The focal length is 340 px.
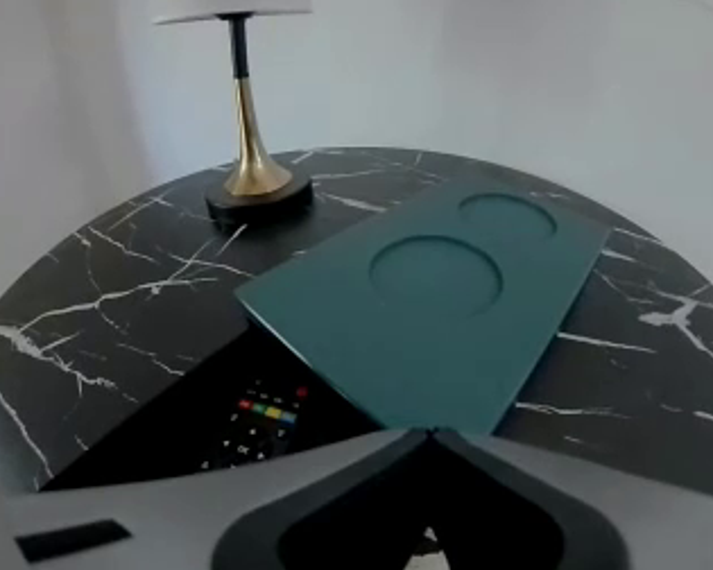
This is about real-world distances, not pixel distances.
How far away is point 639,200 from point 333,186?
47.5 cm

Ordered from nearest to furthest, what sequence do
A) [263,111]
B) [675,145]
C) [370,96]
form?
[675,145] < [370,96] < [263,111]

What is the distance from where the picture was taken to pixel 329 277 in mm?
198

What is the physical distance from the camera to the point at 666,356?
0.663 ft

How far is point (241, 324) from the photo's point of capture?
0.270 meters

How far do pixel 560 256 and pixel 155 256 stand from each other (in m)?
0.375

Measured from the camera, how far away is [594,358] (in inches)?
8.42

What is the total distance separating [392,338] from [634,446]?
0.173 meters

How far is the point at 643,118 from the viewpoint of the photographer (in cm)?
34.2

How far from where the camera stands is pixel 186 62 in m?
0.660

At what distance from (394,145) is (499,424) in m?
0.528

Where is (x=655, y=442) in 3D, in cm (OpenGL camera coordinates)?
(18.6, -10.8, -15.7)

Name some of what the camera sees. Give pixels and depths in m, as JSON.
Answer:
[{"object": "teal rectangular container lid", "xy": [426, 281], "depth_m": 0.193}]

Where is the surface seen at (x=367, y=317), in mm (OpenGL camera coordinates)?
(5, -17, -173)

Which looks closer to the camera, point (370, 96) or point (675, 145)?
point (675, 145)

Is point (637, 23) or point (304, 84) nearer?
point (637, 23)

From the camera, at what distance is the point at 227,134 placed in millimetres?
727

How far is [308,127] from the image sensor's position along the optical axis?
621 millimetres
